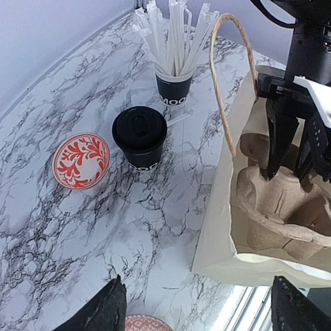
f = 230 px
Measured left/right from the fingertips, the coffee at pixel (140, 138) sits 85 mm left.
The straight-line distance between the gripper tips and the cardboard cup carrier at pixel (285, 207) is 167 mm.
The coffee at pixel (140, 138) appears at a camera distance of 338 mm.
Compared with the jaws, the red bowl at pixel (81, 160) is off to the left.
